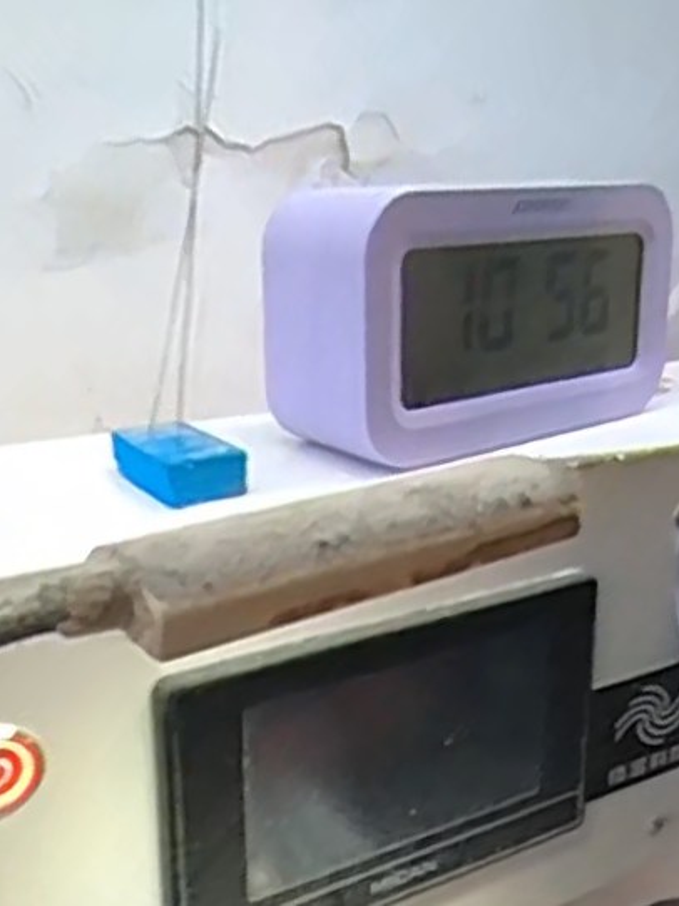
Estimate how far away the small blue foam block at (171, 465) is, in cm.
30.4
